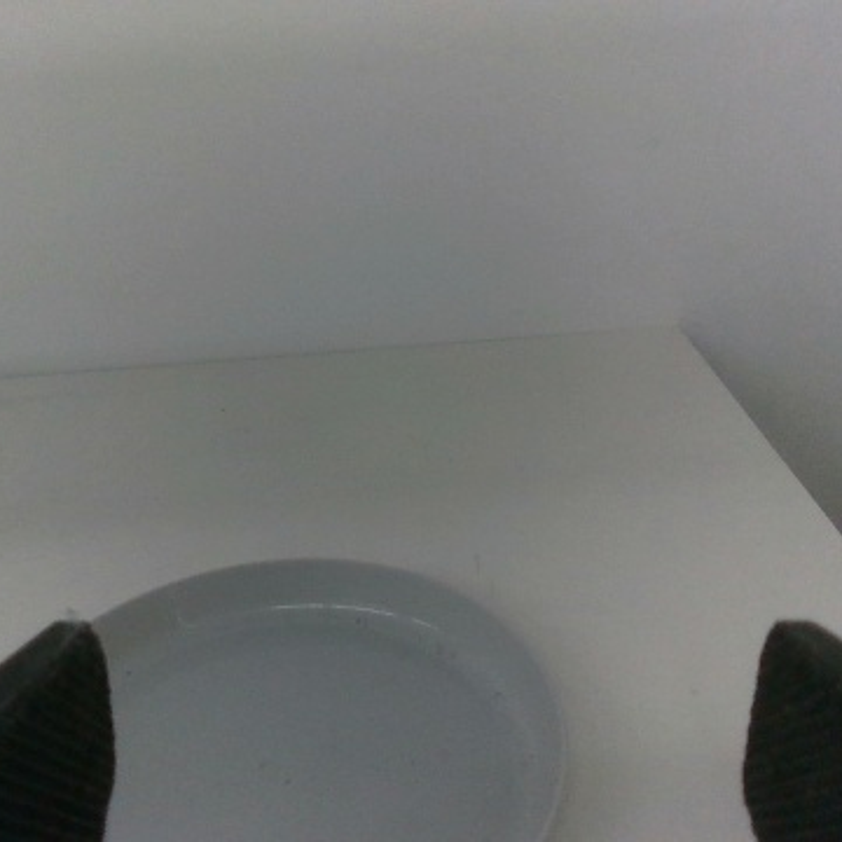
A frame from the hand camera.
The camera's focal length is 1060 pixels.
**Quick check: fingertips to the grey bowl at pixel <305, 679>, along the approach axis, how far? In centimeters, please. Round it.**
I'd say 22 cm.

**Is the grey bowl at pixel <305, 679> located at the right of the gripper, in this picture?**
Nope.

